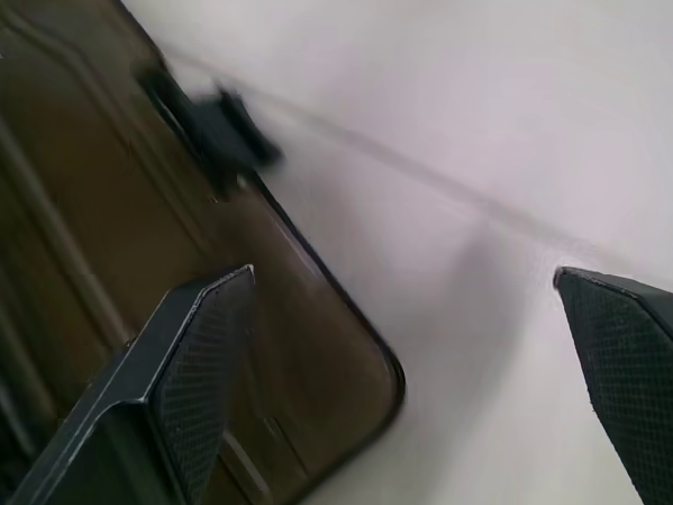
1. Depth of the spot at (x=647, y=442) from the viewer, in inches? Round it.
3 inches
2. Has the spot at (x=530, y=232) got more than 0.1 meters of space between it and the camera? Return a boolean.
true
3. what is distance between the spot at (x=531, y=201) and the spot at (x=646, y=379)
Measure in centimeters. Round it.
9 centimeters
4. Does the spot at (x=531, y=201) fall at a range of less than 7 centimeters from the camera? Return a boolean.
false
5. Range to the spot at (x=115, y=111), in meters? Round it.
0.14 meters
